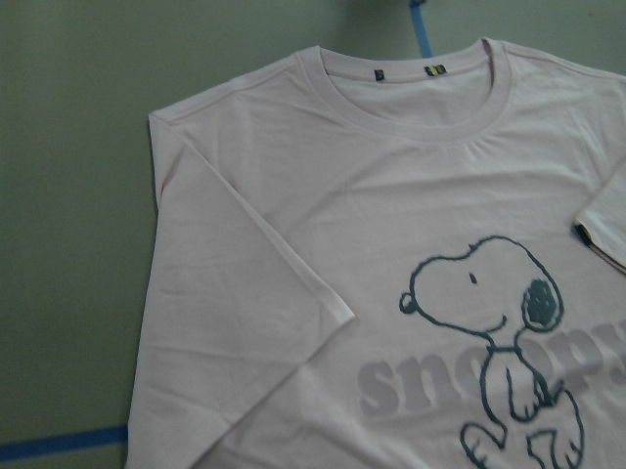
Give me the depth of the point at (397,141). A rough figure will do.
0.37 m, roughly.
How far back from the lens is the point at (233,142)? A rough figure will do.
Roughly 0.35 m.
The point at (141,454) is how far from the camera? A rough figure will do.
It's roughly 0.27 m from the lens.
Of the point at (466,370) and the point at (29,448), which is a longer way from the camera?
The point at (466,370) is deeper.
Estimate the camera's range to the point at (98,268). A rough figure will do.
I'd say 0.31 m.
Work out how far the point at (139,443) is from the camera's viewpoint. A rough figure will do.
Approximately 0.27 m.
